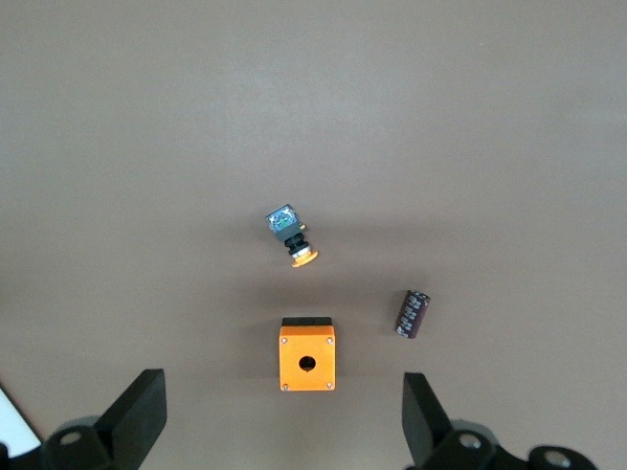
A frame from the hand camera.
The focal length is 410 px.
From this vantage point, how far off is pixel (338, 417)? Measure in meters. approx. 0.608 m
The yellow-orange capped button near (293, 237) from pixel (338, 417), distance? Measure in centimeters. approx. 29.0 cm
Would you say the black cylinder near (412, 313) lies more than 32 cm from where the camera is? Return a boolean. true
